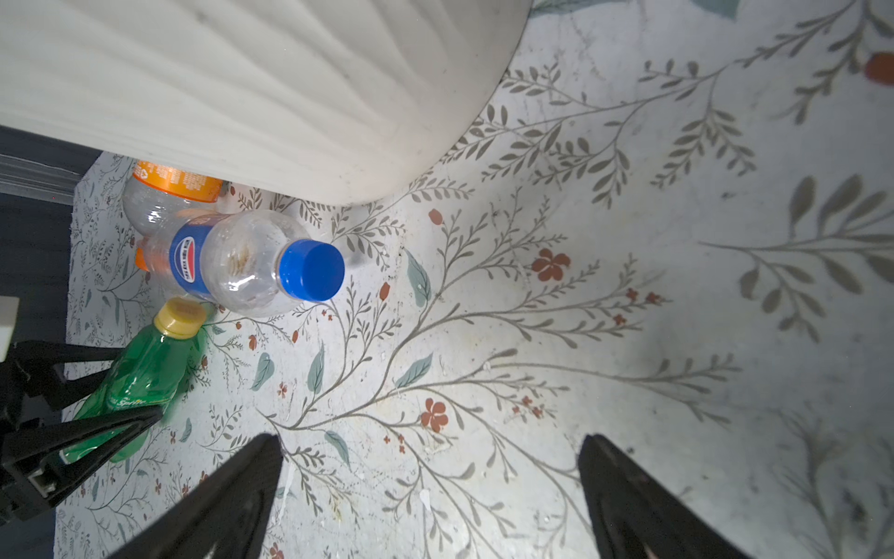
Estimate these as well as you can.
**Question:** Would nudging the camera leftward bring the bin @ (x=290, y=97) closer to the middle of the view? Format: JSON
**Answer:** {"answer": "yes"}

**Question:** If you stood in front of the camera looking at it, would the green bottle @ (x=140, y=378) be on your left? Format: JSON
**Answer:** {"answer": "no"}

